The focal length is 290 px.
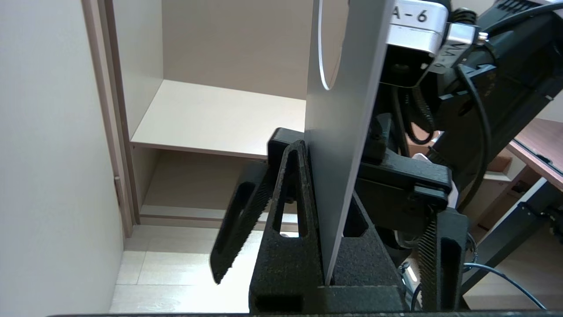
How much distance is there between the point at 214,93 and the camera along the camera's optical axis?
4.087ft

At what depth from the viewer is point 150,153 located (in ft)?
3.672

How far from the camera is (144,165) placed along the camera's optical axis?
1.054m

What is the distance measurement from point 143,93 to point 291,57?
64.8 centimetres

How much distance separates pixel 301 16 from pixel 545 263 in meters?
1.803

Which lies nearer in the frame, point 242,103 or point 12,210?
point 12,210

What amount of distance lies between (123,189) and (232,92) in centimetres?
62.9

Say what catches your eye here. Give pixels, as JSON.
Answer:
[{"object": "card", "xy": [348, 132]}]

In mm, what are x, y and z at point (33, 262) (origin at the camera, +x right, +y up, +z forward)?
(-423, -170, 477)

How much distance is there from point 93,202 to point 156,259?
392 millimetres

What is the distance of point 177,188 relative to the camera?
1.208 meters

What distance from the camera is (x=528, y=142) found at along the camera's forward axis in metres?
0.902

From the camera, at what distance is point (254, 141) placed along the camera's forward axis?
1073mm

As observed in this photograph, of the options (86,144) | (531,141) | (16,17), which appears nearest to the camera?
(16,17)

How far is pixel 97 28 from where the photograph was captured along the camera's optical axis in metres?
0.627

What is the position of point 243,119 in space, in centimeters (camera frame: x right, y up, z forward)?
(-16.6, 16.9, 116.3)

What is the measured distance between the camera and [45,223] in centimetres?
50.6

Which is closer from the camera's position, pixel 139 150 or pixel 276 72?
pixel 139 150
